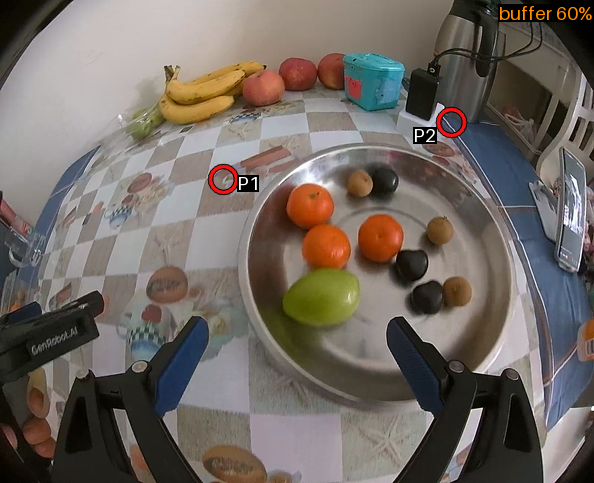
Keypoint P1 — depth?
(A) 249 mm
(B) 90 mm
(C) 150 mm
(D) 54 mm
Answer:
A
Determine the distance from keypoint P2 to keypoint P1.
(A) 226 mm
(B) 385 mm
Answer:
B
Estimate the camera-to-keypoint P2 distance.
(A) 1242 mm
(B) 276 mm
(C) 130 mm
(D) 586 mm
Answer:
B
